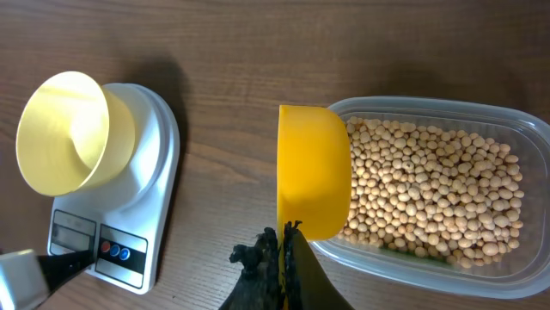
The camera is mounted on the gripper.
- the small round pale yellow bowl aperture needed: 4.6 in.
